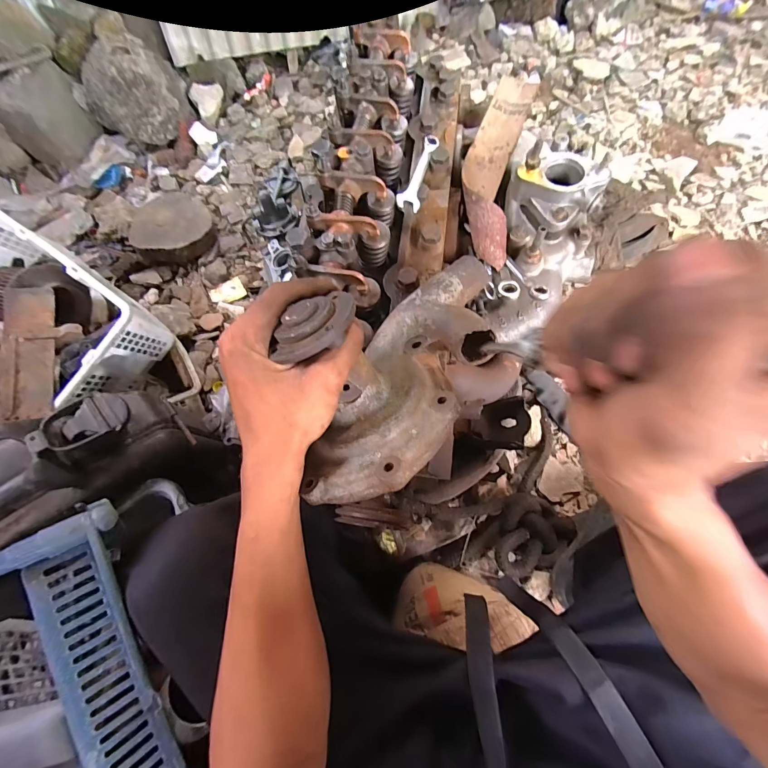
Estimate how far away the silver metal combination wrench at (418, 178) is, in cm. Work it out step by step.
Edge pixels: (429, 135), (403, 209)
Actual size across the line of sight ≈ 8.9 cm
Size in pixels = sqrt((429 - 403)^2 + (209 - 135)^2) = 78 px
Focal length ≈ 360 px
Depth = focal length * actual size / size in pixels = 360 * 8.9 / 78 = 41.1 cm
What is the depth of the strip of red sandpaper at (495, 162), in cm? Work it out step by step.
Edge pixels: (510, 76), (476, 255)
Actual size across the line of sight ≈ 21.3 cm
Size in pixels = sqrt((510 - 476)^2 + (255 - 76)^2) = 182 px
Depth = focal length * actual size / size in pixels = 360 * 21.3 / 182 = 42.1 cm
